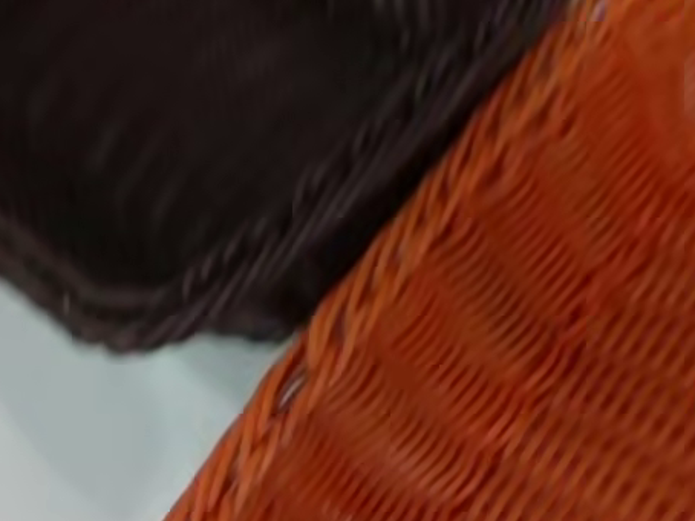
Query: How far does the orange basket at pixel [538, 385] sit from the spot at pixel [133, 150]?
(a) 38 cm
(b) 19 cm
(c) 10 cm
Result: b
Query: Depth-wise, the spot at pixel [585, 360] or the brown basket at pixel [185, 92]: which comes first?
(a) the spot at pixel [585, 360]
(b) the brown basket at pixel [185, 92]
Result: a
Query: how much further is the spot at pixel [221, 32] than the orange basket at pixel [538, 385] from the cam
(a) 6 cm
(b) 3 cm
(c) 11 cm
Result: c
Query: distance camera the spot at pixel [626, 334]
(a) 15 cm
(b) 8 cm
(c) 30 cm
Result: c
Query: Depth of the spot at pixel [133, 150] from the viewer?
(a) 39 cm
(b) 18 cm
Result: a
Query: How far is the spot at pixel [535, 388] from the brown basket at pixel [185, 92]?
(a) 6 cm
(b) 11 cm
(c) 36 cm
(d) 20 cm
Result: d
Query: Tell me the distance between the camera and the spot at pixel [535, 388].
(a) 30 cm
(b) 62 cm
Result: a
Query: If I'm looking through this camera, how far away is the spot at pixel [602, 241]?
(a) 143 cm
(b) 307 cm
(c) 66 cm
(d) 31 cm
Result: d
